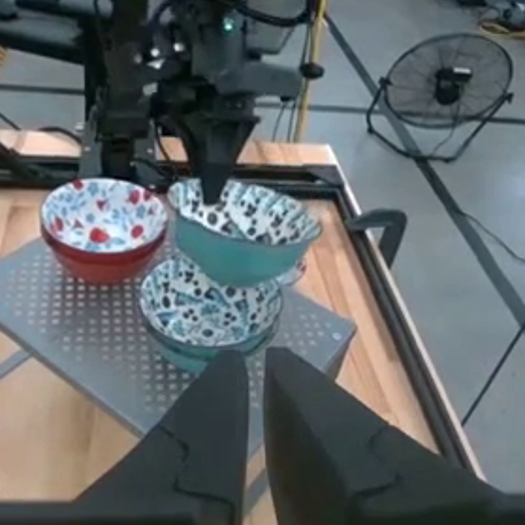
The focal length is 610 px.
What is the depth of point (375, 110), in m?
3.163
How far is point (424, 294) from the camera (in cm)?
213.6
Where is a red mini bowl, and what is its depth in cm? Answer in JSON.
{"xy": [102, 217], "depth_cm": 59.0}
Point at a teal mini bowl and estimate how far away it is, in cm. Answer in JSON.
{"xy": [245, 236], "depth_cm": 50.2}
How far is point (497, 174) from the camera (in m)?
2.821
